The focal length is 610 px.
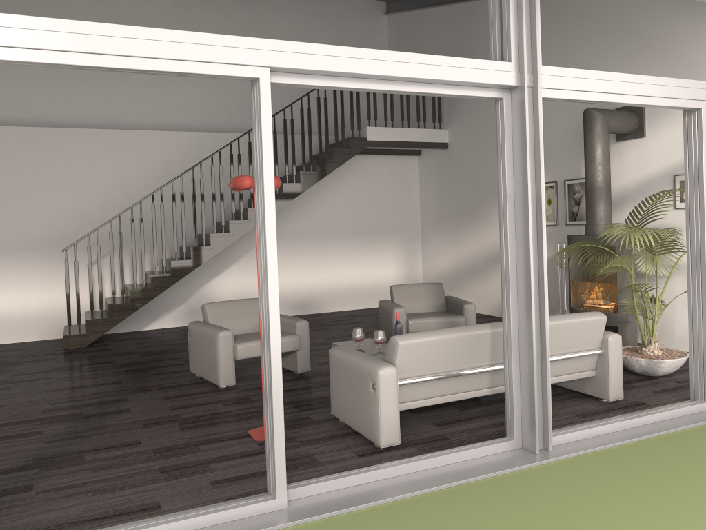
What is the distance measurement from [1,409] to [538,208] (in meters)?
4.62

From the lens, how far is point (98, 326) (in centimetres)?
801

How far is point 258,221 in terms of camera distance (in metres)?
3.12

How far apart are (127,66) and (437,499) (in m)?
2.59

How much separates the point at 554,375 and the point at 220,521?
2710 millimetres

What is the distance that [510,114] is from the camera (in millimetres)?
3720

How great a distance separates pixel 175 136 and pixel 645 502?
8.12m

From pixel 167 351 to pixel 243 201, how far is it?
313cm

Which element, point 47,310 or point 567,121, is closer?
point 567,121

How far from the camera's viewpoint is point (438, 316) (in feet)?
21.9

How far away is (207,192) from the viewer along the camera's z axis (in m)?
9.57

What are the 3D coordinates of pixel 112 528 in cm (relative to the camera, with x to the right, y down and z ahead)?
(-115, 137, 292)

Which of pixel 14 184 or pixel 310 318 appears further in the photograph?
pixel 310 318

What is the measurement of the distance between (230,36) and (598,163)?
4.83m

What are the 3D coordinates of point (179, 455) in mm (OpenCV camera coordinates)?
(-1112, 1370, 3918)

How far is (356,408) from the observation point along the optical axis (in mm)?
4091

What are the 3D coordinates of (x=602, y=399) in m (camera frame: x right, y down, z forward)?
(1.93, 1.22, 4.72)

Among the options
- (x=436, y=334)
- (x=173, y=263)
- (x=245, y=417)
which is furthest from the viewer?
(x=173, y=263)

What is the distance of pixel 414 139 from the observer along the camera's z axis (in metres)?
9.95

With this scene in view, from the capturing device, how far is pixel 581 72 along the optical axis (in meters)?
3.84

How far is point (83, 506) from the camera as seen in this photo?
3.22 meters

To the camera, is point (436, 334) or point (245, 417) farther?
point (245, 417)

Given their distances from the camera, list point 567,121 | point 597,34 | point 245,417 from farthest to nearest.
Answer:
1. point 567,121
2. point 597,34
3. point 245,417
